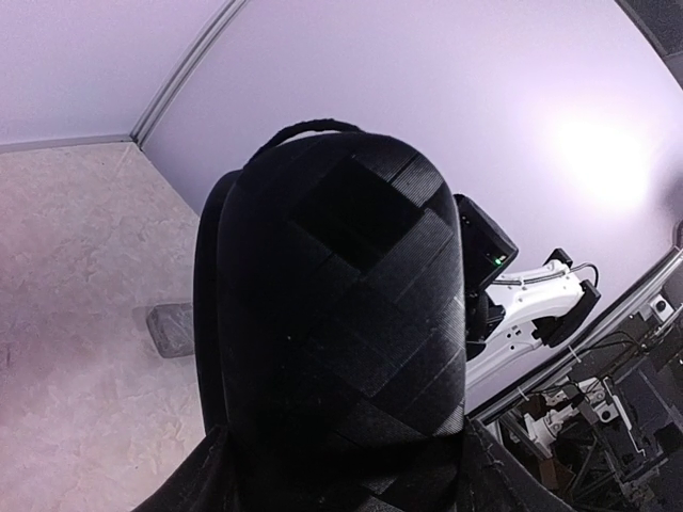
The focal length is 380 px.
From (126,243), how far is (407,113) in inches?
20.91

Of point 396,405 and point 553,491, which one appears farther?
point 553,491

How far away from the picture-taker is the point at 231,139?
0.74 metres

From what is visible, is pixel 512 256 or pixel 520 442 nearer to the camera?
pixel 512 256

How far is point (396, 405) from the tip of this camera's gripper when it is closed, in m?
0.03

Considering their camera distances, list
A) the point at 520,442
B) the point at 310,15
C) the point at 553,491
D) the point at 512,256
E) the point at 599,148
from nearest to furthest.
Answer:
the point at 512,256 < the point at 599,148 < the point at 310,15 < the point at 520,442 < the point at 553,491

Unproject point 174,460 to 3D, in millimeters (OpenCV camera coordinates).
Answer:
(-185, 224, 345)

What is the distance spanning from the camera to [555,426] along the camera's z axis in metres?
1.16

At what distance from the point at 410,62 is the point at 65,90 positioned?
2.021 feet

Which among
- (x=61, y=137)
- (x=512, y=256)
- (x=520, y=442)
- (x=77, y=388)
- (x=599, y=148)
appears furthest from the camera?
(x=520, y=442)

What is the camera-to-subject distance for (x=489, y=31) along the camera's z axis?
575 millimetres

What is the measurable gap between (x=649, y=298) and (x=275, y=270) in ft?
2.85

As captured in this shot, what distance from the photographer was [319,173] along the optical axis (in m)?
0.08

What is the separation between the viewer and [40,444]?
0.24 meters

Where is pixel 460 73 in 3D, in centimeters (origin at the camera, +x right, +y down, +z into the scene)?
(21.5, -33.5, 61.1)

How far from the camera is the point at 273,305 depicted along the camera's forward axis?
77 millimetres

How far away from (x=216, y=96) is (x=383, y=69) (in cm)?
35.4

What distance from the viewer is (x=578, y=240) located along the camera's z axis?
2.113 ft

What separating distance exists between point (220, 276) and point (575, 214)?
2.415 feet

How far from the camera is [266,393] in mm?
76

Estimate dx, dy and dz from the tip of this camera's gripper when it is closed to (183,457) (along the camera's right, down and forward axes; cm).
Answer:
(-18.0, 17.4, 26.1)

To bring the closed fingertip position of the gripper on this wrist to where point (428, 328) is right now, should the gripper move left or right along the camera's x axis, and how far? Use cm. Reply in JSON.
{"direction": "right", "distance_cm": 1.8}

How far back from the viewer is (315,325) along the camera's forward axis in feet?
0.26

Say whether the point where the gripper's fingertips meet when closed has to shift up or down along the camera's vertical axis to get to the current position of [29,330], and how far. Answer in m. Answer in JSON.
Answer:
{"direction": "down", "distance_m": 0.029}

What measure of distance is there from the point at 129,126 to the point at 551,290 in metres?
0.86

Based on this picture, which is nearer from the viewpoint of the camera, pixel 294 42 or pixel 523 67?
pixel 523 67

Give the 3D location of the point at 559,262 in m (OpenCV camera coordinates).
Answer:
(0.282, 0.008, 0.434)
